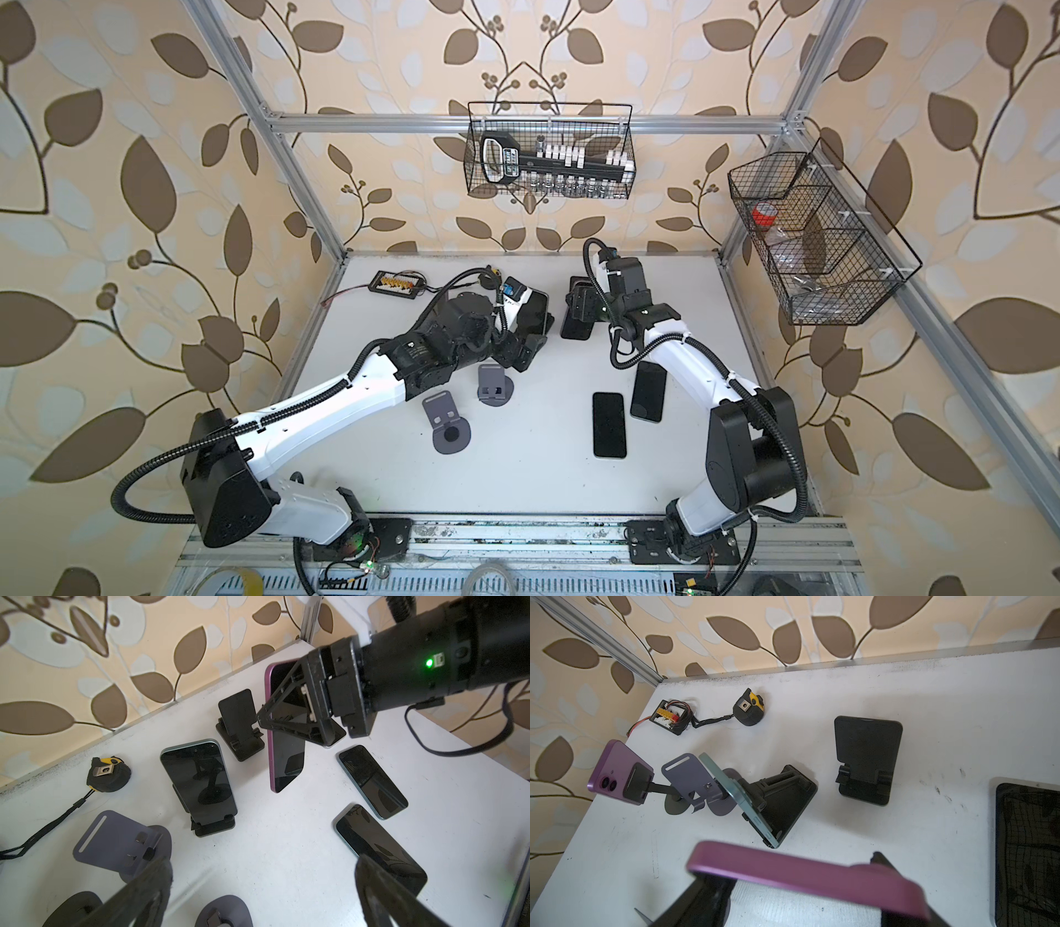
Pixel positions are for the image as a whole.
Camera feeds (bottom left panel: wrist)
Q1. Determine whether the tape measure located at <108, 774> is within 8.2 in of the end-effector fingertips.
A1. Nope

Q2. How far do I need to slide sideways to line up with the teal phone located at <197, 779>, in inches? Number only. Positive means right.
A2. -3

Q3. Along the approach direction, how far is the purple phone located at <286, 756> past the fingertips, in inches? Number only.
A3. 6

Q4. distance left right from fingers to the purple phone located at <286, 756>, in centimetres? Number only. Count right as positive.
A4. 3

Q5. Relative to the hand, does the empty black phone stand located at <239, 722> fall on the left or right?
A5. left

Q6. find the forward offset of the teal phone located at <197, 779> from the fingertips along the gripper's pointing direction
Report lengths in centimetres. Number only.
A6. 15

